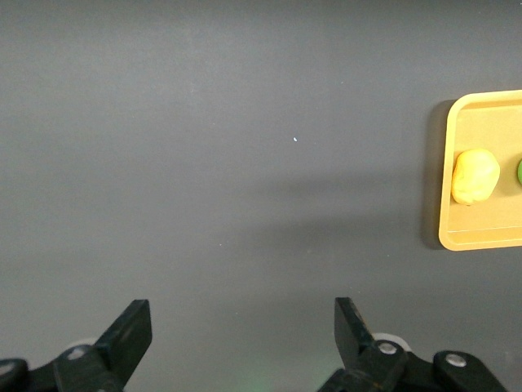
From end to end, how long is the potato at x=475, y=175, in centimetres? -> Somewhere around 9.2 cm.
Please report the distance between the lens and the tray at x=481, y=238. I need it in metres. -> About 0.553 m from the camera.
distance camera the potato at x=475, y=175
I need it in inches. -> Depth: 19.5 in.
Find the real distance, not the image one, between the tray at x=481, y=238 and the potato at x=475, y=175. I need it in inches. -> 5.2 in
